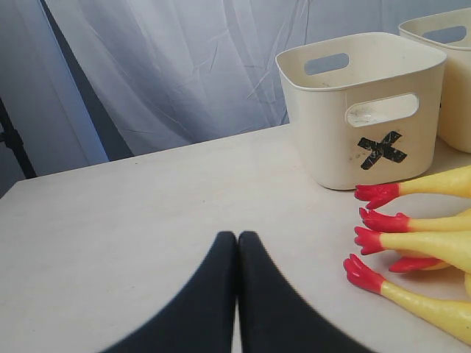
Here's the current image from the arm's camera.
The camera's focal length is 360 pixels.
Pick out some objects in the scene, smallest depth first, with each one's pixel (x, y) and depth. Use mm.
- yellow rubber chicken: [453, 248], 267 mm
- yellow rubber chicken: [453, 317], 272 mm
- yellow rubber chicken: [456, 182], 302 mm
- yellow rubber chicken: [376, 221], 311 mm
- beige plastic bin: [450, 32], 637 mm
- beige plastic bin: [363, 108], 652 mm

